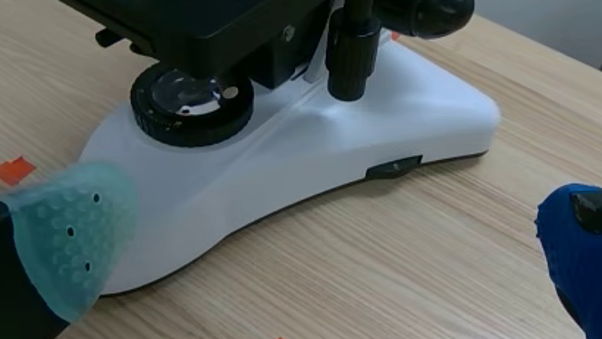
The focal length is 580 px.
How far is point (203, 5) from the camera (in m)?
0.20
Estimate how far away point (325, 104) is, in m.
0.35
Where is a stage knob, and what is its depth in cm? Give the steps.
Location: (354, 55)
Endpoints: (327, 36), (377, 42)
Span in pixels = sqrt((377 - 327)**2 + (42 - 36)**2) = 50 px
True span ~ 2.7 cm
Depth = focal length * true span / span in pixels = 580 * 2.7 / 50 = 31.3 cm
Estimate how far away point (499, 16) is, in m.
1.47
